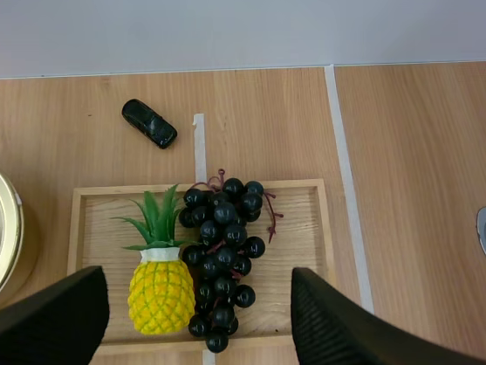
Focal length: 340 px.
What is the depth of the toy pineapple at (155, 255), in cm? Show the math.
True span ≈ 12.4 cm
Edges: (147, 192), (165, 332)
Apparent span = √((165 - 147)² + (332 - 192)²) = 141 px
Depth = focal length · true span / apparent span = 340 · 12.4 / 141 = 29.9 cm
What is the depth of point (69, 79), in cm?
41.4
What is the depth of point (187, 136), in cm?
39.8
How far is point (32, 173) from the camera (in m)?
0.382
